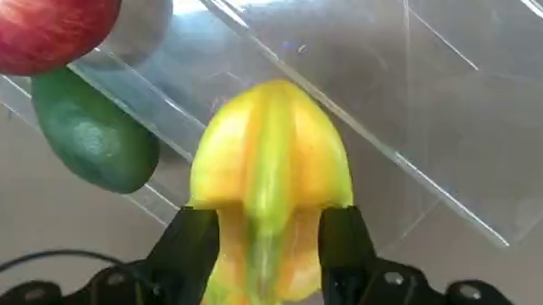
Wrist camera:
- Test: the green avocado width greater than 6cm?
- nope
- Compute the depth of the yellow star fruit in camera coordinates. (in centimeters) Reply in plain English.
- I'd say 14.8cm.
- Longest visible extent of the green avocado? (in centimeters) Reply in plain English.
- 8.6cm end to end.
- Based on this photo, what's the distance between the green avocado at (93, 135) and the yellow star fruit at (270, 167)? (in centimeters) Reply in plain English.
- They're about 13.0cm apart.
